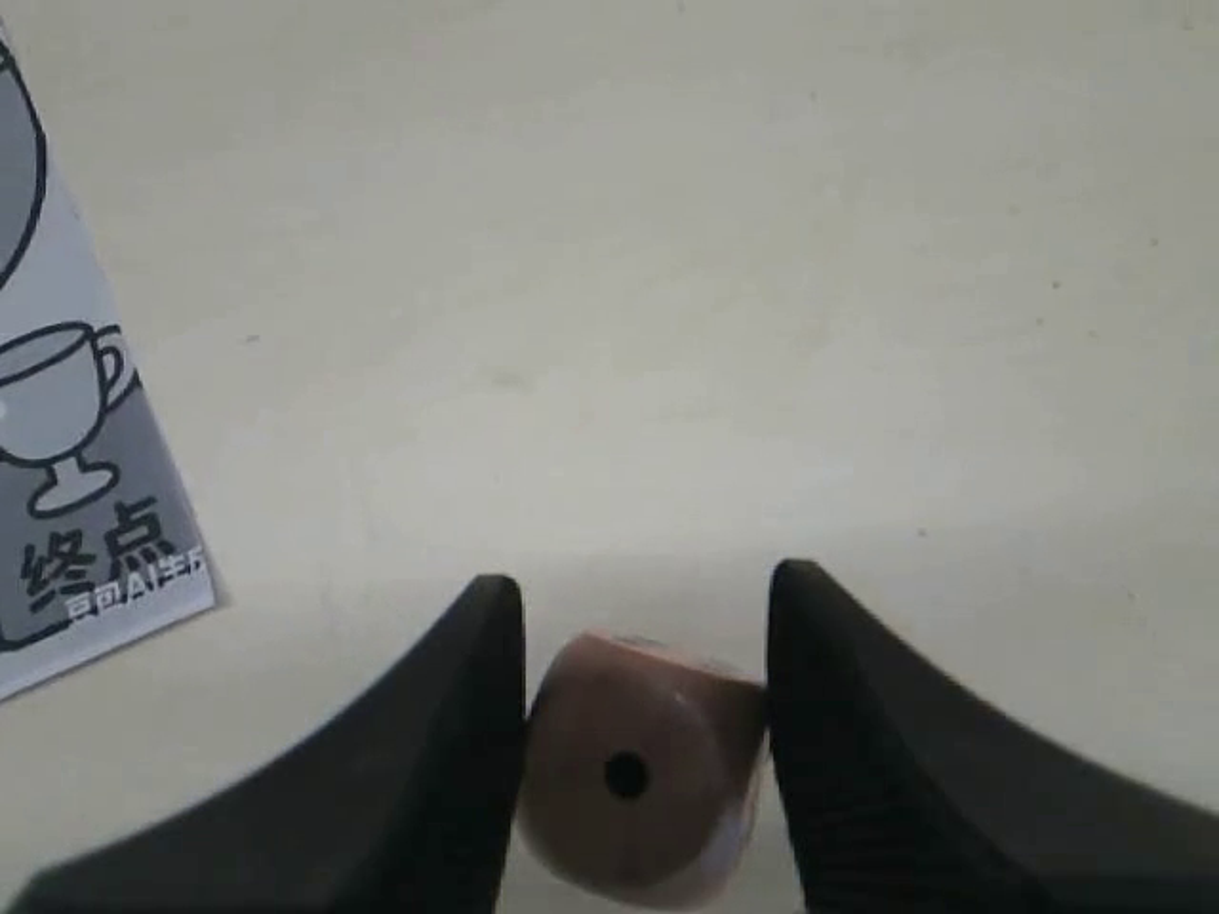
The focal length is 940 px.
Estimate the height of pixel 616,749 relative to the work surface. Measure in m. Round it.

It's 0.10 m up.

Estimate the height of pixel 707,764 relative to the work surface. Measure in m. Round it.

Its height is 0.11 m.

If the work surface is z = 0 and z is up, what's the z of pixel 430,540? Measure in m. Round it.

Its height is 0.00 m.

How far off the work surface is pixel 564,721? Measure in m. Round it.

It's 0.10 m up.

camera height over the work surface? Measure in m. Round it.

The camera is at 0.22 m.

